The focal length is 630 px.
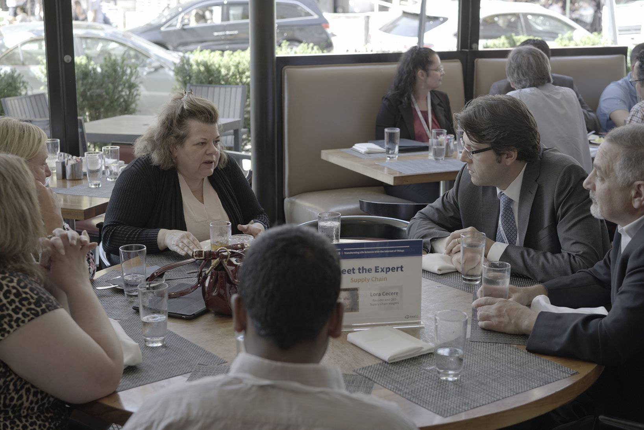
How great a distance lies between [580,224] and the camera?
6.94 feet

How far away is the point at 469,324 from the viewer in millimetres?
1638

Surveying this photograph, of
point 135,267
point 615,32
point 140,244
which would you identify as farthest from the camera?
point 615,32

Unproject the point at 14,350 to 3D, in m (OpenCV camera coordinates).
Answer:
(-0.59, 0.26, 1.22)

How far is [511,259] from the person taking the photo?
2.07 metres

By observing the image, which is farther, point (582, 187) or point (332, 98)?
point (332, 98)

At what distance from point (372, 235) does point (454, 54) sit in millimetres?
3219

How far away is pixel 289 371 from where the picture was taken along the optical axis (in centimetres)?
85

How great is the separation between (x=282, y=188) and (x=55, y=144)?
1647mm

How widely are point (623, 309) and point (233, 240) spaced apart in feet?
4.10

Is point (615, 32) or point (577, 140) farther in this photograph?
point (615, 32)

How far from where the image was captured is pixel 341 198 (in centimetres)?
445

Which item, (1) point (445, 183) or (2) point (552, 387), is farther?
(1) point (445, 183)

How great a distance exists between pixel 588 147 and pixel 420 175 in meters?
1.13

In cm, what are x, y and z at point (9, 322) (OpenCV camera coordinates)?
(-60, 21, 121)

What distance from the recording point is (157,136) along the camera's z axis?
8.75ft

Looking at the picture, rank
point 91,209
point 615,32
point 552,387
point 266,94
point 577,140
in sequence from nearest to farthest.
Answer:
point 552,387 → point 91,209 → point 577,140 → point 266,94 → point 615,32

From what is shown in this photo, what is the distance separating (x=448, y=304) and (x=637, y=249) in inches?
19.9

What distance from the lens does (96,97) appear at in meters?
6.11

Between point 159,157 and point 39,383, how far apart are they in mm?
1507

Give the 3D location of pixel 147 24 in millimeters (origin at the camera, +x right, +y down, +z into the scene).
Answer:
(-1770, -1936, 6430)

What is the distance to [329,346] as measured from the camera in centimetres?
153

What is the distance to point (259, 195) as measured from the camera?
4660 mm
